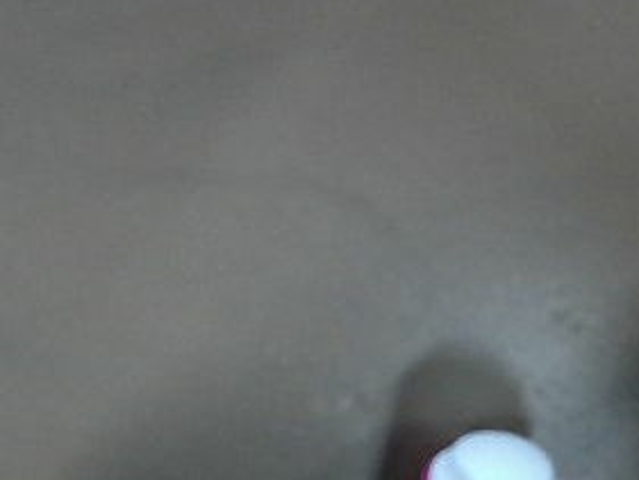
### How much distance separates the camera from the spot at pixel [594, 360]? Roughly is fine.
It's 0.12 meters away.

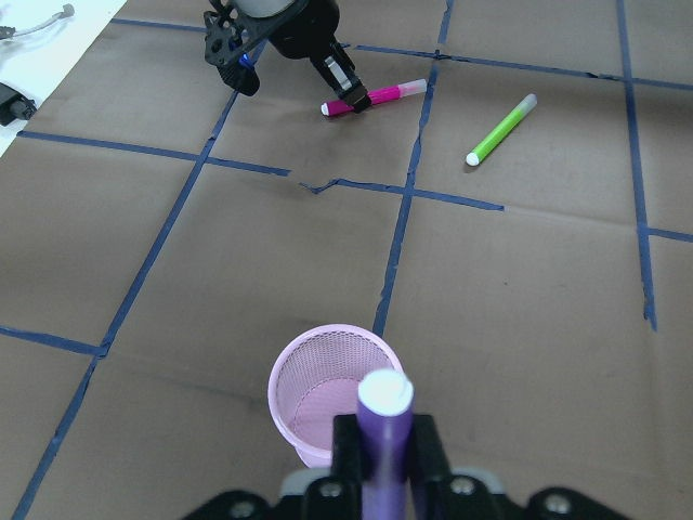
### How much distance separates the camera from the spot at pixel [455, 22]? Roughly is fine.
It's 0.70 meters away.

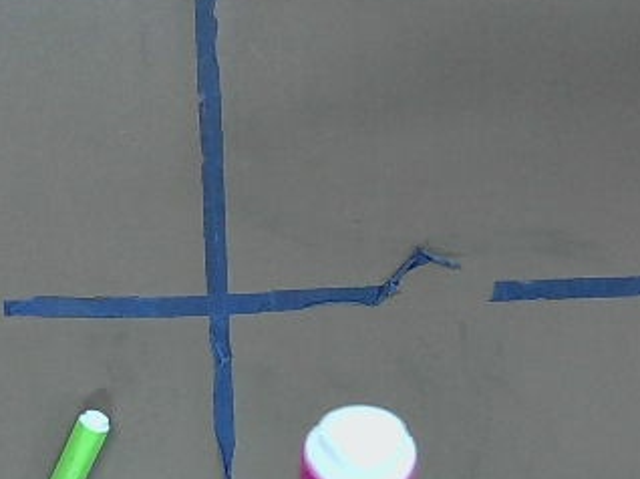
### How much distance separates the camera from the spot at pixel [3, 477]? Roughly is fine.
It's 0.44 meters away.

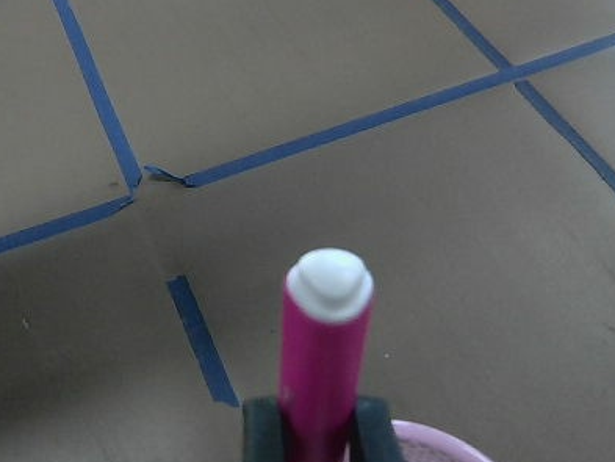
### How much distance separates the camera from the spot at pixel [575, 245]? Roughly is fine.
It's 0.38 meters away.

